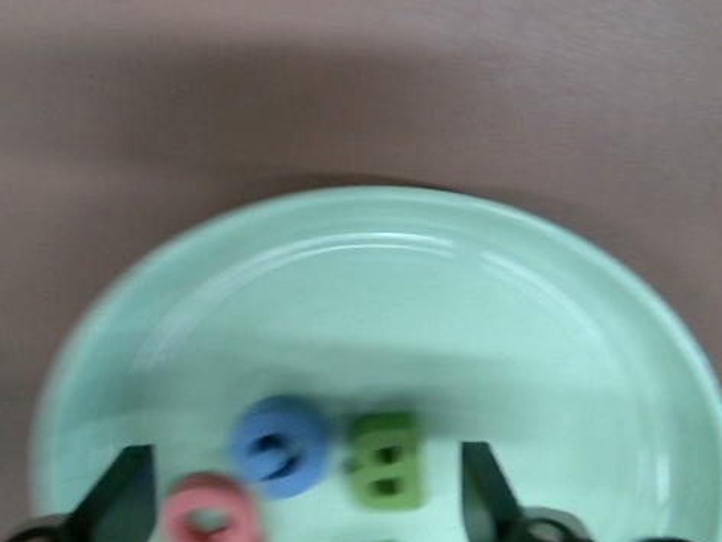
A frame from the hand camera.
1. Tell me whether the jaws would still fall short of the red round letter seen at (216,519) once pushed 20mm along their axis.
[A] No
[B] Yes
[B]
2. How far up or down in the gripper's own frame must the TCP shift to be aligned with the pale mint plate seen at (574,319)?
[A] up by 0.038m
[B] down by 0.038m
[A]
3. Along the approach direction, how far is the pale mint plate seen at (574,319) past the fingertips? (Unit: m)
0.007m
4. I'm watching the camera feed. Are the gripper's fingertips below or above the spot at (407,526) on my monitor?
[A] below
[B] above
[B]
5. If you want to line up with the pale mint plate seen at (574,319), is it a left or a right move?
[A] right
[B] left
[A]
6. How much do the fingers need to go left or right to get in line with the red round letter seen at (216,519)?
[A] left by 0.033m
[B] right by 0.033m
[A]
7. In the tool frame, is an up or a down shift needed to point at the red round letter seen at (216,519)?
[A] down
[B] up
[A]
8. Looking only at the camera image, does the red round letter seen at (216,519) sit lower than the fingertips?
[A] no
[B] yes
[B]
